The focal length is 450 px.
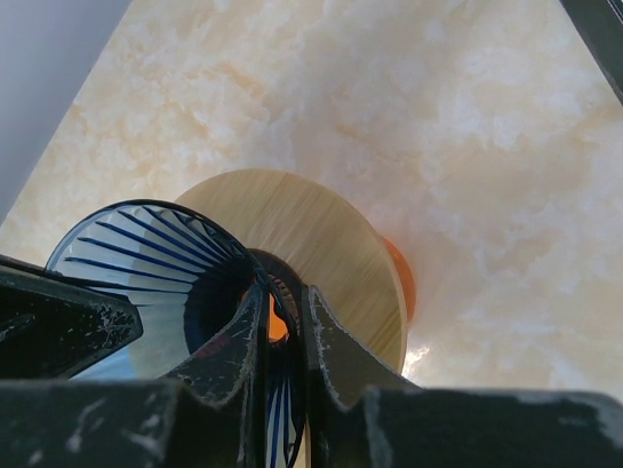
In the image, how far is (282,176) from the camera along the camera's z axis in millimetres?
169

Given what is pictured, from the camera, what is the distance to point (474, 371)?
272mm

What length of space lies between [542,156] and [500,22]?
0.289 feet

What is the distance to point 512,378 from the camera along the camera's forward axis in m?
0.264

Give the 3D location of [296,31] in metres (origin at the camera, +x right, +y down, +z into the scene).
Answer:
(-0.011, -0.149, 0.328)

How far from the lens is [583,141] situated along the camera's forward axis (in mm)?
256

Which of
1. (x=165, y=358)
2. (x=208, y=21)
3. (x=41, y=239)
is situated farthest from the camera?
(x=41, y=239)

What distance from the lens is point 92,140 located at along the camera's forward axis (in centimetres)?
40.0

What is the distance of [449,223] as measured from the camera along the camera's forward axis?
0.282 metres

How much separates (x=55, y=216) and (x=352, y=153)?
291 millimetres

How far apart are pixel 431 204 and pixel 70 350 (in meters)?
0.220

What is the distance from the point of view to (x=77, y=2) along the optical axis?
0.408 metres

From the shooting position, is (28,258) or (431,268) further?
(28,258)

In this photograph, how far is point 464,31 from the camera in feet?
0.931

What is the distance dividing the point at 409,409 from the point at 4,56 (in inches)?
19.28

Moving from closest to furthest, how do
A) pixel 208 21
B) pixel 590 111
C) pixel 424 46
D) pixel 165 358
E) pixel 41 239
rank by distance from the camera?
pixel 165 358
pixel 590 111
pixel 424 46
pixel 208 21
pixel 41 239

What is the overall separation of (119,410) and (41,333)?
0.119m

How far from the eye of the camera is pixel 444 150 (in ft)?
0.935

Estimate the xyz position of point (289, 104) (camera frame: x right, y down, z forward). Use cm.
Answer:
(-1.6, -9.5, 32.7)

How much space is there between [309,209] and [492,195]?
156 mm

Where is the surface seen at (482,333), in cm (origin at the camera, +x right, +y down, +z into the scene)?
(10.3, 6.0, 27.2)

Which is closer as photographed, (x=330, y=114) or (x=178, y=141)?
(x=330, y=114)

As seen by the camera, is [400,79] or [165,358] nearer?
[165,358]
